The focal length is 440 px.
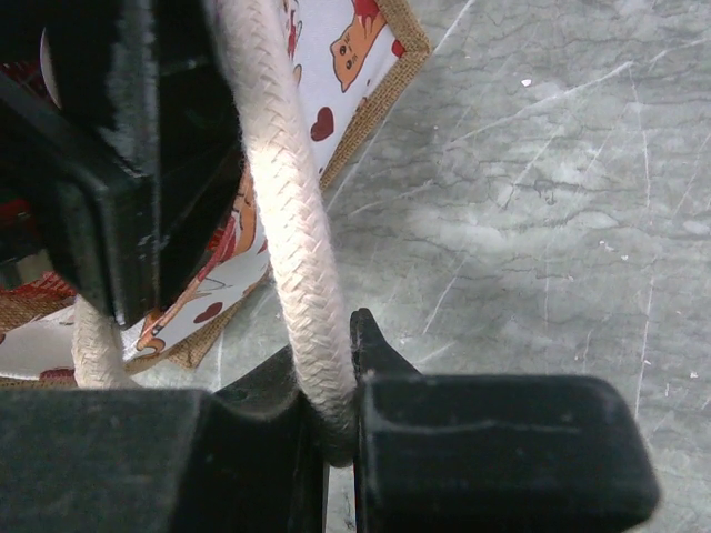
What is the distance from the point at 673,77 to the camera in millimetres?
196

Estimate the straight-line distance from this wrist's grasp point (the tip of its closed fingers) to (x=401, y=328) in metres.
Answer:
0.072

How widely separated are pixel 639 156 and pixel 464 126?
3.15 inches

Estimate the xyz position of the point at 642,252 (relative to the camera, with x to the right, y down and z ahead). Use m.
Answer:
(0.124, -0.005, 0.192)

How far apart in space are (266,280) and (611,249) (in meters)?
0.171

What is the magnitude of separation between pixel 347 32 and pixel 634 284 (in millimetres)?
165

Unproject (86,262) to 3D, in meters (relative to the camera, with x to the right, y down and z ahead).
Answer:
(-0.058, 0.000, 0.090)

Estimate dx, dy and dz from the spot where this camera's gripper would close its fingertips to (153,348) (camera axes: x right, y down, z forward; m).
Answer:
(-0.094, 0.022, 0.052)

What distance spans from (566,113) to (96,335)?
0.689 feet

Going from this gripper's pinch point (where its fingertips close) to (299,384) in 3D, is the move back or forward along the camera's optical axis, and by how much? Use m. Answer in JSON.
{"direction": "back", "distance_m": 0.066}

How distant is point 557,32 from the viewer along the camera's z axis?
8.29 inches

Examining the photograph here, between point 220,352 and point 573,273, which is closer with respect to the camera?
point 573,273

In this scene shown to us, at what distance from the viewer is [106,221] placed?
79 millimetres

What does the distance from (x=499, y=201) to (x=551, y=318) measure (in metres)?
0.060

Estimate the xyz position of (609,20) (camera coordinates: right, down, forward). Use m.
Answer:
(0.117, -0.115, 0.205)

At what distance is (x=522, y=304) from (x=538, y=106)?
0.096 metres

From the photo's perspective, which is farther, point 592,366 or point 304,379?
point 592,366

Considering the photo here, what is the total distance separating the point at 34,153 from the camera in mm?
74

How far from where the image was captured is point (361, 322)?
0.135 meters

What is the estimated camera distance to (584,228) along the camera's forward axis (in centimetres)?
19.9

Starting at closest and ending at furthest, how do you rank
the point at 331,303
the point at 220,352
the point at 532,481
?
the point at 532,481 → the point at 331,303 → the point at 220,352

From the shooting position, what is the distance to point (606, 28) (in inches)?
8.07

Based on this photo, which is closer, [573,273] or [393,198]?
[573,273]

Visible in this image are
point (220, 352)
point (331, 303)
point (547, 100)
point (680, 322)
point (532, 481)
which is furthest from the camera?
point (220, 352)

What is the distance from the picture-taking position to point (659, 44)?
0.199 m

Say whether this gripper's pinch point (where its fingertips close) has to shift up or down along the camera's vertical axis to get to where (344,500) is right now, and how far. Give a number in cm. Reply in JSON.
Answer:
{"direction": "down", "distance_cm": 10.1}

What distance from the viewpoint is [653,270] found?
0.625 ft
